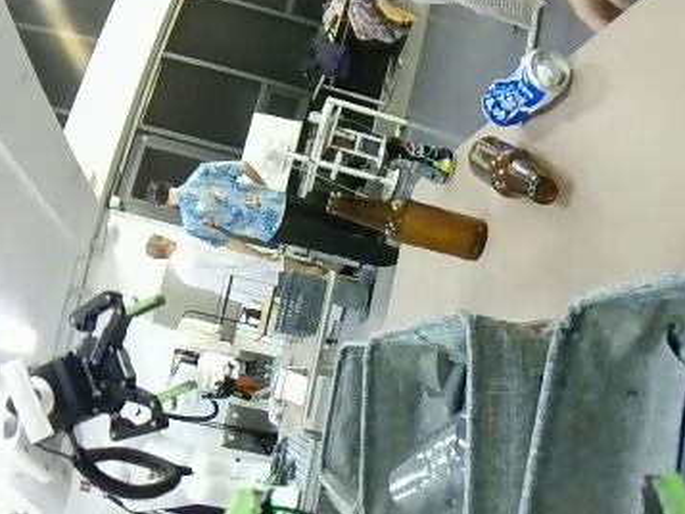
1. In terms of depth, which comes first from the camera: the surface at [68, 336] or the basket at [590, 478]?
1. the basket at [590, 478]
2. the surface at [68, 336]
1. the basket at [590, 478]
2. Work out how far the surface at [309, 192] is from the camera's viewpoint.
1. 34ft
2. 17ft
2. 17ft
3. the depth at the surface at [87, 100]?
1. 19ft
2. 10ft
1. 19ft
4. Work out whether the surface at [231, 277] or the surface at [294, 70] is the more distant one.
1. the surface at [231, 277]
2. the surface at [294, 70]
2. the surface at [294, 70]
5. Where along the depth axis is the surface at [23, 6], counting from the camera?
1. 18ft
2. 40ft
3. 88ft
1. 18ft
